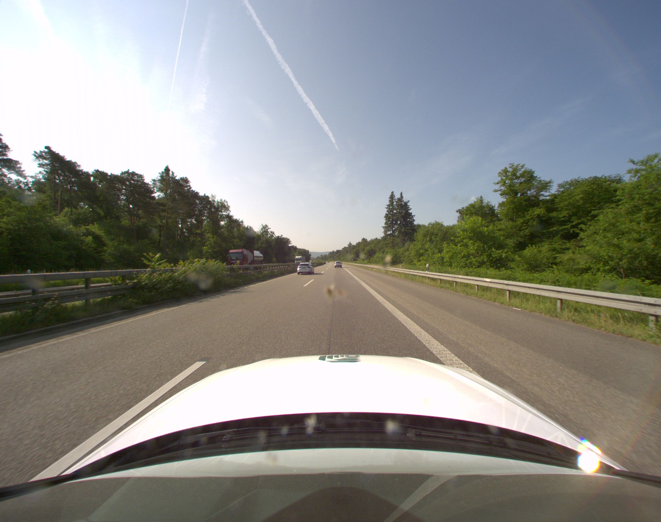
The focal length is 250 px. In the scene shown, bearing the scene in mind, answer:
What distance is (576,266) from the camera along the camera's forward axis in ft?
62.2

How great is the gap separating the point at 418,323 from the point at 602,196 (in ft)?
121

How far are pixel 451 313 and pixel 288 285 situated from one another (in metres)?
11.3

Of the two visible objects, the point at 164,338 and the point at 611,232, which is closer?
the point at 164,338

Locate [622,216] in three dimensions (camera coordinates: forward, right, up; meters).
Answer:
(13.98, 16.73, 2.50)

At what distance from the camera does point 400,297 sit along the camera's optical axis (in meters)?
10.5

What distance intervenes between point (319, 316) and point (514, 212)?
125 ft

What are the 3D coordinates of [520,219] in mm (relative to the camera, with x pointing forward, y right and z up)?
(32244, 24864, 5356)

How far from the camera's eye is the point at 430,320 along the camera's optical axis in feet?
20.9

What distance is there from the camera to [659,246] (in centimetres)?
1094

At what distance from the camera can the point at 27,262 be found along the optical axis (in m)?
30.0

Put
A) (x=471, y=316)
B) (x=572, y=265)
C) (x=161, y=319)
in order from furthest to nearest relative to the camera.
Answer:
(x=572, y=265) → (x=161, y=319) → (x=471, y=316)

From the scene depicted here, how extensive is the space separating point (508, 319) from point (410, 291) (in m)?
6.06

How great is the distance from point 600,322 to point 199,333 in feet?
29.5

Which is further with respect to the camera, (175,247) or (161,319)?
(175,247)

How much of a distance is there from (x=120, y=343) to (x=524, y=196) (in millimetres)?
42803

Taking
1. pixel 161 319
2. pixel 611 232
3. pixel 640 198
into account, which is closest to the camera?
pixel 161 319

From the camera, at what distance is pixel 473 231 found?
1916cm

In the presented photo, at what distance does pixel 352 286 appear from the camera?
15604 mm

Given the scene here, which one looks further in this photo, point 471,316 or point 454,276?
point 454,276

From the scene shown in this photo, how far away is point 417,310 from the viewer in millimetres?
7667

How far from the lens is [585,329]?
5.34m

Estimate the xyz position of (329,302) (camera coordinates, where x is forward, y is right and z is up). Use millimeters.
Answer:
(9699, -35, -1573)
